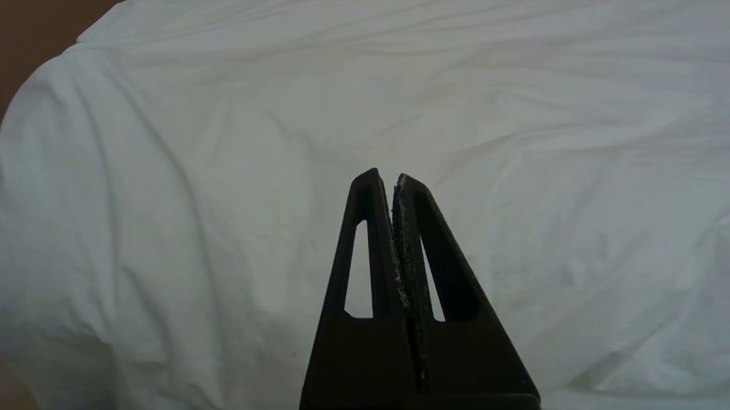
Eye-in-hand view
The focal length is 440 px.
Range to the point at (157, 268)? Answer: 42.0 centimetres.
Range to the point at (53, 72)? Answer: 48.6 centimetres.
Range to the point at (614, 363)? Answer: 40.7 centimetres.
